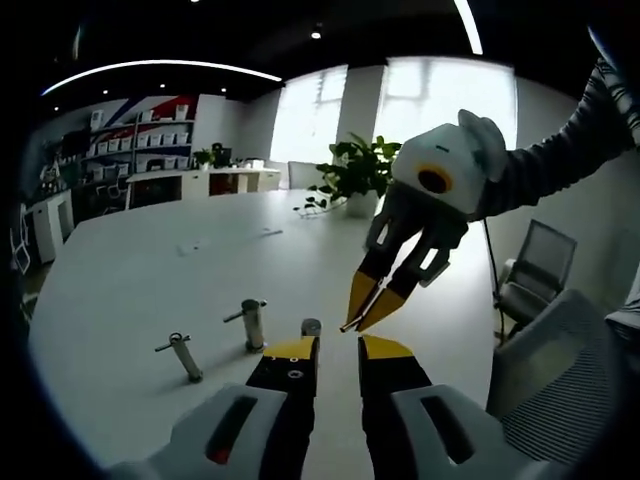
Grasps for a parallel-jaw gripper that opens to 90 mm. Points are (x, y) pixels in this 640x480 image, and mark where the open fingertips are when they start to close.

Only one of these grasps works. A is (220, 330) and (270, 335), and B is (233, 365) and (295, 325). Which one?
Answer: A

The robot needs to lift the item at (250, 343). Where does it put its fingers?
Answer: [[217, 347], [276, 312]]

